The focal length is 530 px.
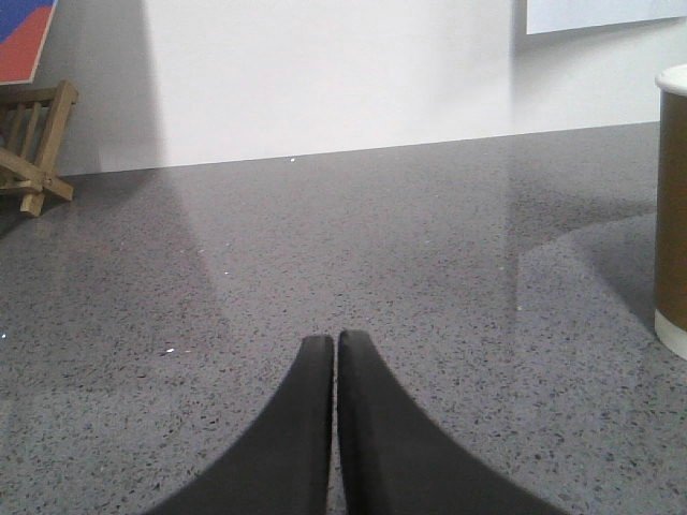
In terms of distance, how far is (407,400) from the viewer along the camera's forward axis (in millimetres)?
87

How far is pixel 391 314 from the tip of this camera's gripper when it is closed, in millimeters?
205

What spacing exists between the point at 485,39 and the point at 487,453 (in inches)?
19.42

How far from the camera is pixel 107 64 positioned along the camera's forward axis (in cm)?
63.4

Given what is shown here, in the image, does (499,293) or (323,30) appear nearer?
(499,293)

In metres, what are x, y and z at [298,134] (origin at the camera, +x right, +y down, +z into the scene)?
(-0.046, -0.120, 0.647)

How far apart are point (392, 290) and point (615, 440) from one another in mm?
156

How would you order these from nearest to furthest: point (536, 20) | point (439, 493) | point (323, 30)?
1. point (439, 493)
2. point (536, 20)
3. point (323, 30)

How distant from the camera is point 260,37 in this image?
1.993 feet

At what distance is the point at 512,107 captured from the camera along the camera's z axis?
2.039ft

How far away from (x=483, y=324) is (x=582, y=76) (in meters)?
0.423

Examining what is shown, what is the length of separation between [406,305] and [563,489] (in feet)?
0.470

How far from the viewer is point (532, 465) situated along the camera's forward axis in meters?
0.215

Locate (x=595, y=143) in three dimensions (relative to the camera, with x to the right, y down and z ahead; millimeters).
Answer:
(275, -95, 569)

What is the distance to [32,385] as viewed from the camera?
293mm

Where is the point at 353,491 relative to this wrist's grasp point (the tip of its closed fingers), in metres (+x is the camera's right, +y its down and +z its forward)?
(0.003, 0.014, -0.031)

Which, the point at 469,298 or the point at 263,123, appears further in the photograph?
the point at 263,123

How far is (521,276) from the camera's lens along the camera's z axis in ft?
1.147

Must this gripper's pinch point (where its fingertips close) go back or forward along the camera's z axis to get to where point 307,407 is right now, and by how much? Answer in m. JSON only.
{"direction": "back", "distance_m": 0.037}

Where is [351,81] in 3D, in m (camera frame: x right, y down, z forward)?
(0.017, -0.177, 0.619)

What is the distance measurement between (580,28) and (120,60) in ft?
1.720

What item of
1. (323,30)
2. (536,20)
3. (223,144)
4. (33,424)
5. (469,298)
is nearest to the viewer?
(33,424)

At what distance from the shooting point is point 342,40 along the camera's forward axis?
60.2 cm

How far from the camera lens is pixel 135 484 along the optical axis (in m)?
0.223

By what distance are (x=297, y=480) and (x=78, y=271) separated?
41.0 cm

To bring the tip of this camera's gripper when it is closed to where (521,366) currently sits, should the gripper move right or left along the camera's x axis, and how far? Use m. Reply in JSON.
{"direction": "right", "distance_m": 0.093}

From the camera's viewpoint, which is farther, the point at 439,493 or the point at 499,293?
the point at 499,293
